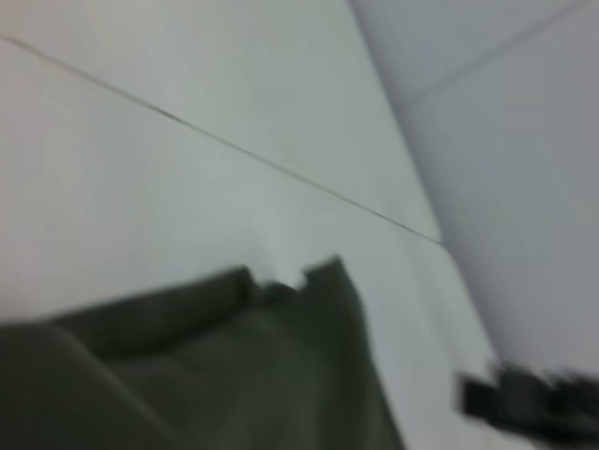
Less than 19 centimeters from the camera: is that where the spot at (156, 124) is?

no

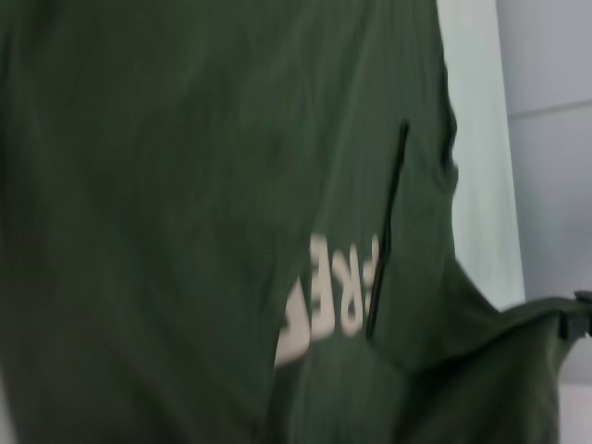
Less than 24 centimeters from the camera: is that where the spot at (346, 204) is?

no

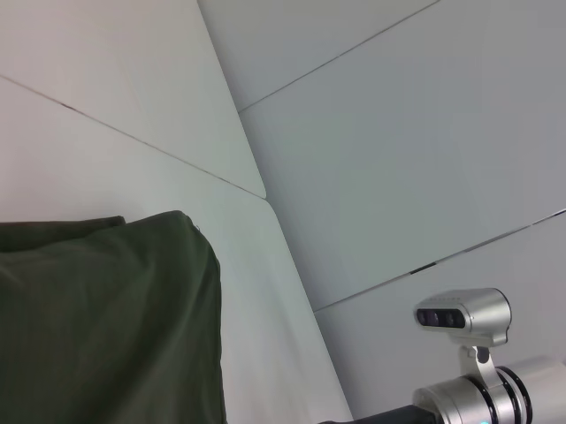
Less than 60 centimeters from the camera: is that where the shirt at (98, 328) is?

yes

